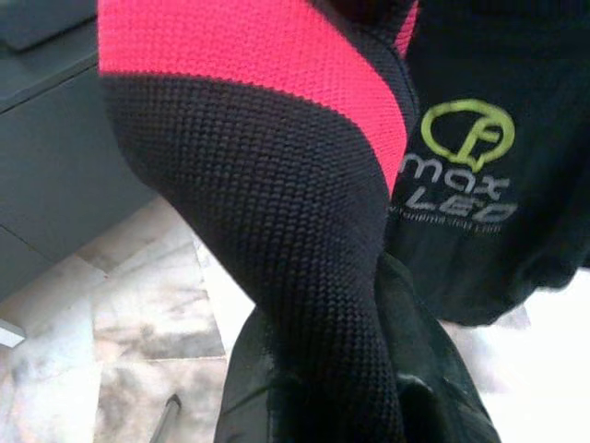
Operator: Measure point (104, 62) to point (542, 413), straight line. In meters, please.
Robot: They're about 0.850 m apart.
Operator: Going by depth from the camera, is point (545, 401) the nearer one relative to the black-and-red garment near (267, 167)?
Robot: no
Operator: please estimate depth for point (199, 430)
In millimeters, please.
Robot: Point (199, 430) sits about 743 mm away.
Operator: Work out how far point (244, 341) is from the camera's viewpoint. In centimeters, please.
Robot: Close to 7.3 cm.
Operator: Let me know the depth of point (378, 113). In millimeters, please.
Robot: Point (378, 113) sits about 66 mm away.
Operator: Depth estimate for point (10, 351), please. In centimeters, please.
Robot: Estimated at 91.9 cm.
